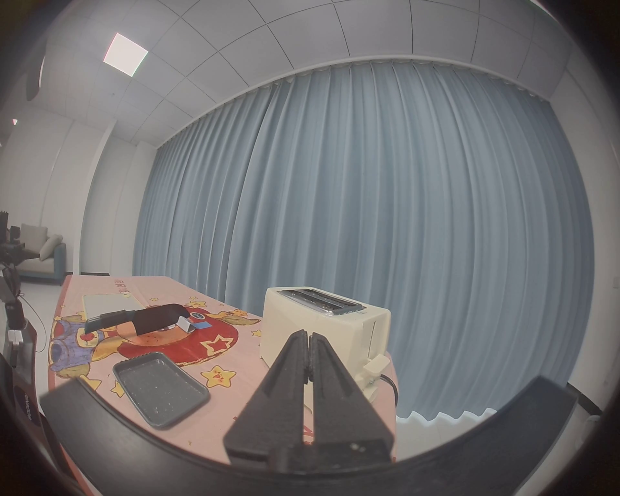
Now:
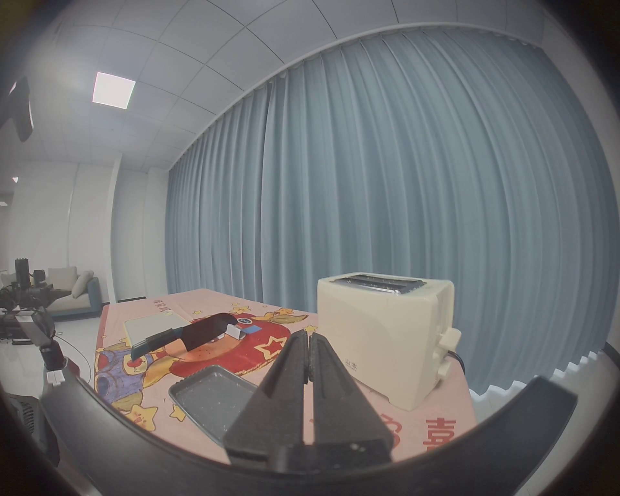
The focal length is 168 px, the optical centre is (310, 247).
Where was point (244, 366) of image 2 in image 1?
[186, 358]
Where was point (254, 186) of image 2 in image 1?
[236, 183]
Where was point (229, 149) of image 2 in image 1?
[221, 140]
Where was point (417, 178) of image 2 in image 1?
[392, 205]
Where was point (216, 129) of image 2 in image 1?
[213, 117]
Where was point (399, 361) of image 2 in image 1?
hidden
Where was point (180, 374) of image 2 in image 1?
[125, 354]
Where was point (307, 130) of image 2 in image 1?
[298, 139]
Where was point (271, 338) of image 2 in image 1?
[218, 336]
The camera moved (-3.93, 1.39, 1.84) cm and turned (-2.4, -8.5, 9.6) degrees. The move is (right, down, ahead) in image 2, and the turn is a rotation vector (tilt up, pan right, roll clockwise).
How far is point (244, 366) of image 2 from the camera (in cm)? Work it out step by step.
Match in image 1: (186, 358)
Lens distortion: too large to triangulate
Estimated depth ≈ 26.4 cm
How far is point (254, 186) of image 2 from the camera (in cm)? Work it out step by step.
Match in image 1: (236, 183)
Lens distortion: too large to triangulate
Estimated depth ≈ 135.4 cm
